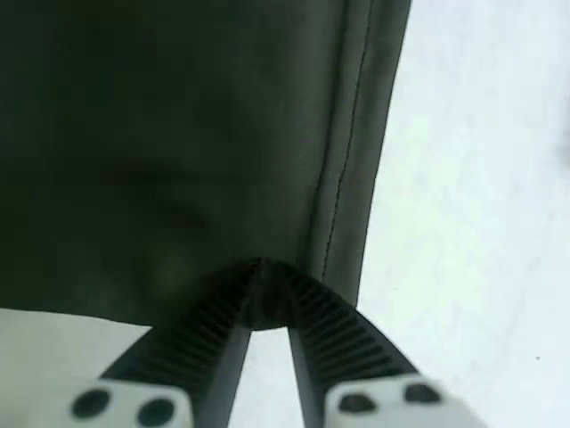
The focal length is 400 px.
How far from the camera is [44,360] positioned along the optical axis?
155mm

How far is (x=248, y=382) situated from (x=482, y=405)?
0.302 feet

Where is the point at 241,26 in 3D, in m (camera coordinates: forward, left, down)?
(0.129, 0.017, -0.060)

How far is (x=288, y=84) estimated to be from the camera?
0.132 m

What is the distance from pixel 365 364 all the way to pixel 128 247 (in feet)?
0.299

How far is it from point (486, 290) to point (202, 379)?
114mm

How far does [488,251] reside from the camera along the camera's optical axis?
0.149 m

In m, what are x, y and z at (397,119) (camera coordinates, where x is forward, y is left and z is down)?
(0.142, -0.036, -0.033)

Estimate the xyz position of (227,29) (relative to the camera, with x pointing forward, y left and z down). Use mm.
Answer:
(129, 21, -59)

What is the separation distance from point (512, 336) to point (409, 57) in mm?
111

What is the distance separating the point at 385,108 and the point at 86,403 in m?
0.117

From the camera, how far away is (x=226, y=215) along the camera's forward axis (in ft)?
0.454

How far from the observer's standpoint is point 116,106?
13.2 cm

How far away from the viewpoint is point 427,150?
143mm

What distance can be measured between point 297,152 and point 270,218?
25 mm

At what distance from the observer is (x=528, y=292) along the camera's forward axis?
0.151 metres

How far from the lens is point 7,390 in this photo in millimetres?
158

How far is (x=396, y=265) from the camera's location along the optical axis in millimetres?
150
